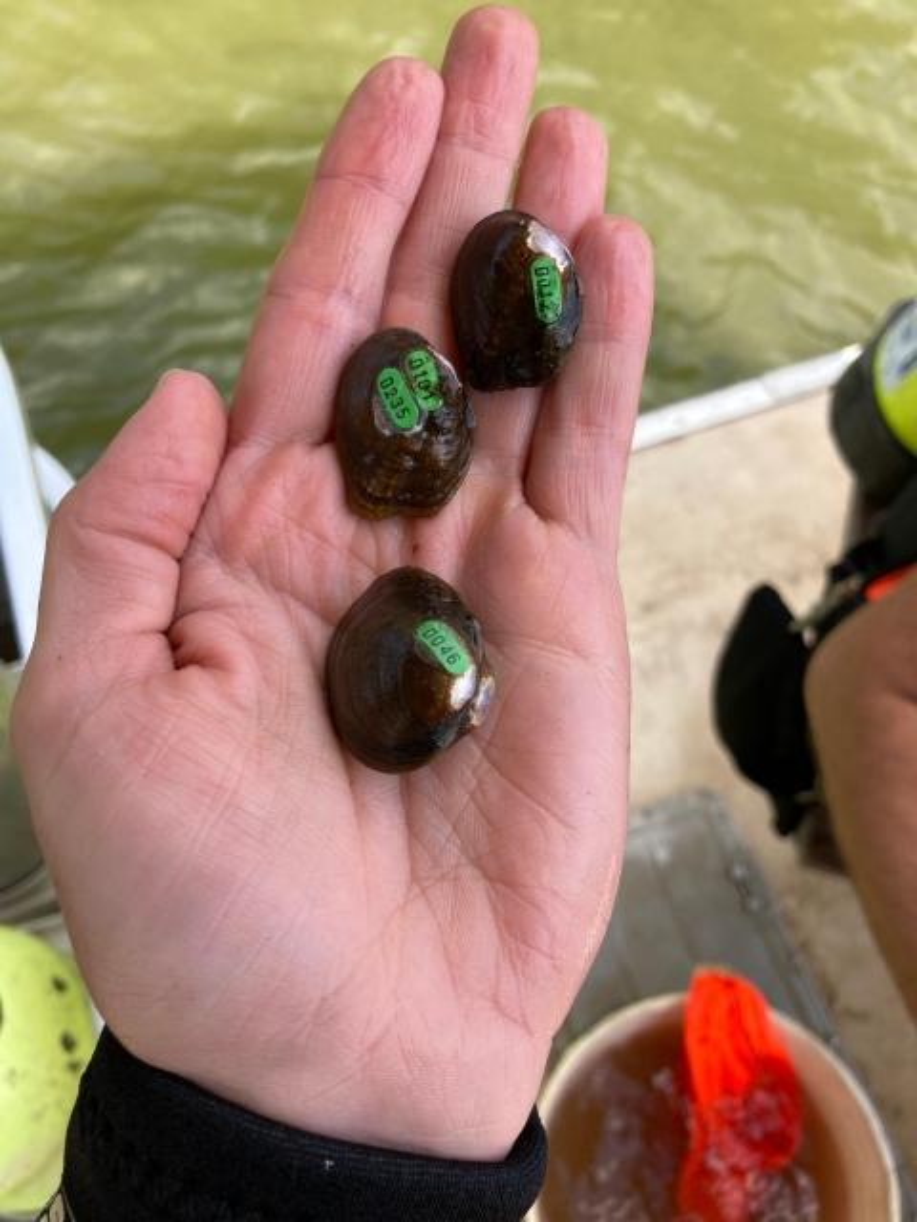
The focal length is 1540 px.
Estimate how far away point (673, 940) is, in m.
0.383
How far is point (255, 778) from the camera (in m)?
0.253
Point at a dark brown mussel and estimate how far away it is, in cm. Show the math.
Location: (407, 671)
Opposite edges: (394, 770), (421, 569)
Apparent size = √((421 − 394)² + (770 − 569)²) = 203 px
Real size ≈ 3.6 cm
Depth = focal length × real size ÷ apparent size = 1540 × 3.6 ÷ 203 = 27.3 cm
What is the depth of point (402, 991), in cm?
25.5
